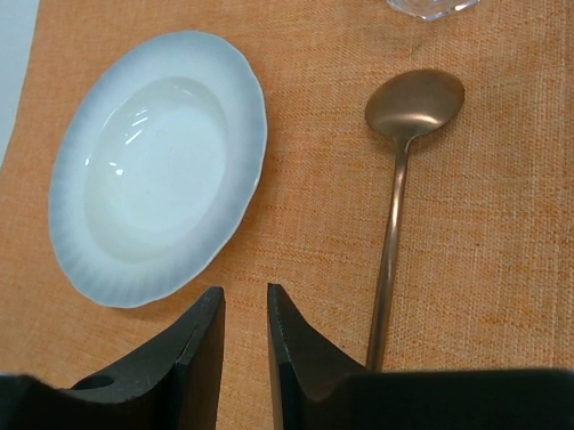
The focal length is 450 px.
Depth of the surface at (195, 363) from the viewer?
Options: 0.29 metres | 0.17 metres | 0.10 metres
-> 0.10 metres
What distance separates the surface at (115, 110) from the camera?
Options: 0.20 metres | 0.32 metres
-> 0.32 metres
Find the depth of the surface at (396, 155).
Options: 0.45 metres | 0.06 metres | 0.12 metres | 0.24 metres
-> 0.24 metres
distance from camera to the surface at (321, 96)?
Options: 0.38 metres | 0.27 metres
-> 0.27 metres
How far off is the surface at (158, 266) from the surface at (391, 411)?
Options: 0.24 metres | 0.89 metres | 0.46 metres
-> 0.24 metres
